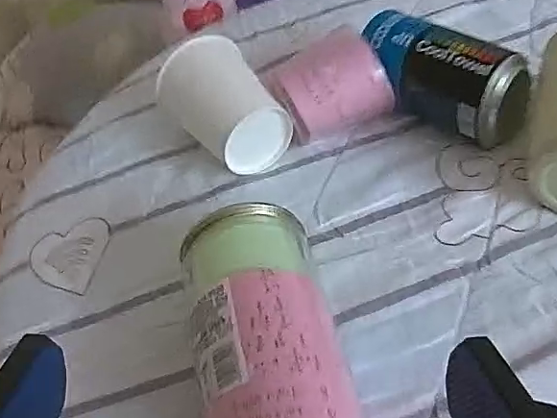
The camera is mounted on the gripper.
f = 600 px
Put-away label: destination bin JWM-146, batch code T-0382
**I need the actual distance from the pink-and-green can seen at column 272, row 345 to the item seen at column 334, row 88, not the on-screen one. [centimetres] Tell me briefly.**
Roughly 20.1 cm.

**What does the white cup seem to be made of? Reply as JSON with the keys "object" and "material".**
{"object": "white cup", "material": "paper"}

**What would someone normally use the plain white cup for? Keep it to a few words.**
Holding a drink

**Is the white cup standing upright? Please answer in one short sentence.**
No, the white cup is lying on its side.

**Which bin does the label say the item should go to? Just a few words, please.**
Bin JWM-146

